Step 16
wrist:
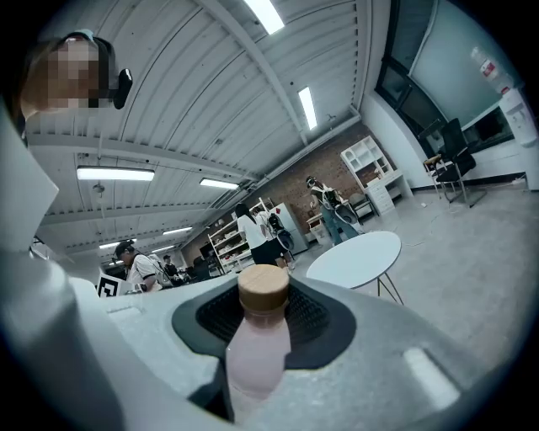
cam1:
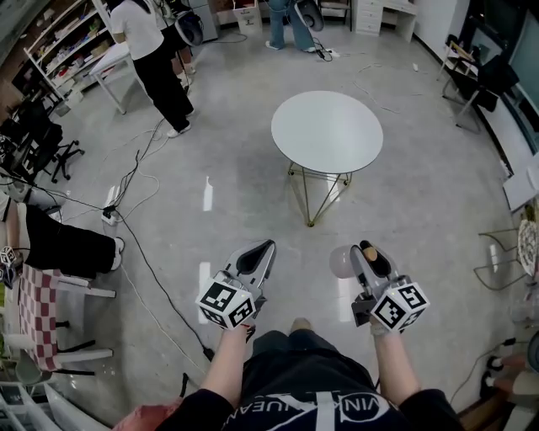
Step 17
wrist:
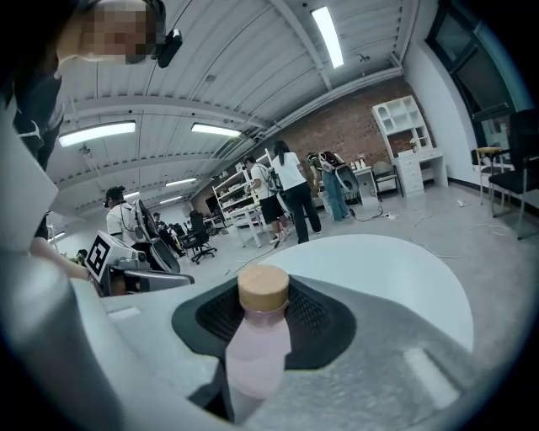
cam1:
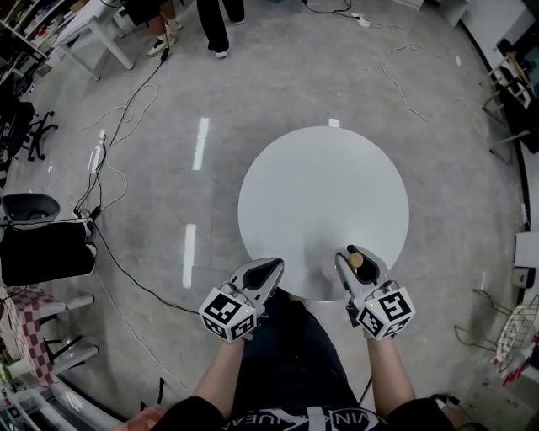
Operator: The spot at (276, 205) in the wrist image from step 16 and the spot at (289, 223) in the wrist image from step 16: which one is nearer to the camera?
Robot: In the depth comparison of the spot at (276, 205) in the wrist image from step 16 and the spot at (289, 223) in the wrist image from step 16, the closer one is the spot at (289, 223) in the wrist image from step 16.
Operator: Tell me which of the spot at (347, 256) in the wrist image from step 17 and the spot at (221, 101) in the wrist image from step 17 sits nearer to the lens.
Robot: Between the spot at (221, 101) in the wrist image from step 17 and the spot at (347, 256) in the wrist image from step 17, the nearer to the camera turns out to be the spot at (347, 256) in the wrist image from step 17.
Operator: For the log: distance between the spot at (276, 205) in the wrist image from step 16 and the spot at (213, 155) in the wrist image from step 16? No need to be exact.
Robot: The 3D distance between the spot at (276, 205) in the wrist image from step 16 and the spot at (213, 155) in the wrist image from step 16 comes to 2.6 meters.
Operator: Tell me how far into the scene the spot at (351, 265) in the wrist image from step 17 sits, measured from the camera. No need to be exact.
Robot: The camera depth at the spot at (351, 265) in the wrist image from step 17 is 0.3 meters.
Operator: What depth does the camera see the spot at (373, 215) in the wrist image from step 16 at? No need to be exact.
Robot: The z-distance from the camera to the spot at (373, 215) in the wrist image from step 16 is 2.9 meters.
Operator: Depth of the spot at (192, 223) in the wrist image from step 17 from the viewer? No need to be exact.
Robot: Seen from the camera, the spot at (192, 223) in the wrist image from step 17 lies at a depth of 2.9 meters.
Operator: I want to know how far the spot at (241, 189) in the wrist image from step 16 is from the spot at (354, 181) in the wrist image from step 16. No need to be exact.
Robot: The direct distance between the spot at (241, 189) in the wrist image from step 16 and the spot at (354, 181) in the wrist image from step 16 works out to 3.6 meters.
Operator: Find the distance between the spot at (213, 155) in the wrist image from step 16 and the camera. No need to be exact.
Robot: In camera coordinates, the spot at (213, 155) in the wrist image from step 16 has a depth of 2.6 meters.
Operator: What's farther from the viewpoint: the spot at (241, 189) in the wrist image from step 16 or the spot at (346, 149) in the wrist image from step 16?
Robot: Comparing the spot at (241, 189) in the wrist image from step 16 with the spot at (346, 149) in the wrist image from step 16, the object at greater depth is the spot at (241, 189) in the wrist image from step 16.
